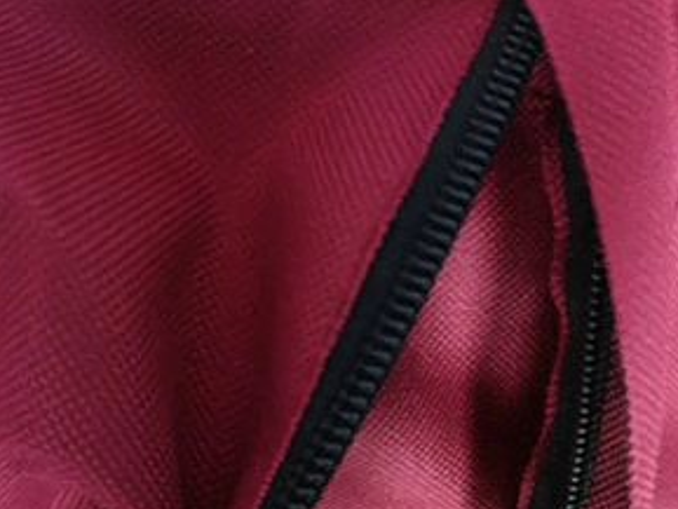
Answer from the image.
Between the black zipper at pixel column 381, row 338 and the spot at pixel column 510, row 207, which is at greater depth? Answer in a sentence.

Between the black zipper at pixel column 381, row 338 and the spot at pixel column 510, row 207, the greater distance from the camera belongs to the spot at pixel column 510, row 207.

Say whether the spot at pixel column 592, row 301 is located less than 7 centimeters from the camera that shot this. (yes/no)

No

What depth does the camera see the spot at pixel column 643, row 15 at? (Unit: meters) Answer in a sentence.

In camera coordinates, the spot at pixel column 643, row 15 has a depth of 0.114 meters.

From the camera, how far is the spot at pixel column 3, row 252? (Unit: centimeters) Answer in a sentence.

From the viewpoint of this photo, the spot at pixel column 3, row 252 is 10.7 centimeters away.

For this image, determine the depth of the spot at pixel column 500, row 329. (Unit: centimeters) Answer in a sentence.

The distance from the camera to the spot at pixel column 500, row 329 is 12.7 centimeters.

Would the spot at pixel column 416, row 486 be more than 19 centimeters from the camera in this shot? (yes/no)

No

